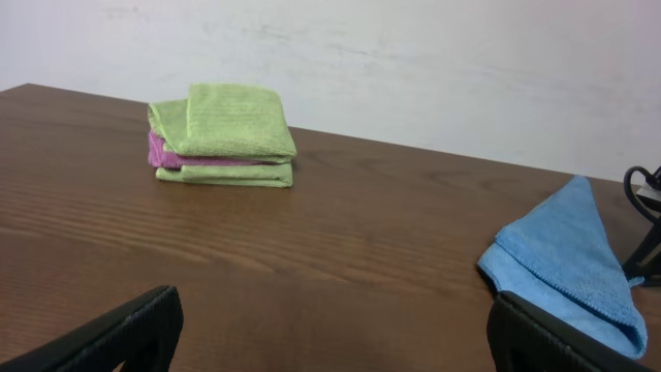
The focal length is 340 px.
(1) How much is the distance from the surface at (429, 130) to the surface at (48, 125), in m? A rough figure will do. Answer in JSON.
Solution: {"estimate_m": 0.62}
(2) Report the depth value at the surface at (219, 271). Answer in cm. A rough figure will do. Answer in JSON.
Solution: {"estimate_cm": 31}
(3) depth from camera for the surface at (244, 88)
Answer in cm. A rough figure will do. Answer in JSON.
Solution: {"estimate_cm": 47}
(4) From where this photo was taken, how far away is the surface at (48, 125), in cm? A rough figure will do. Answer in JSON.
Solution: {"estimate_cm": 49}
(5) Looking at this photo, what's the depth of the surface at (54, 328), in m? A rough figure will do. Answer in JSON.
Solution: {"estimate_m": 0.24}
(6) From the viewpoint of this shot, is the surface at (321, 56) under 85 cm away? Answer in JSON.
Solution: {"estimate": true}
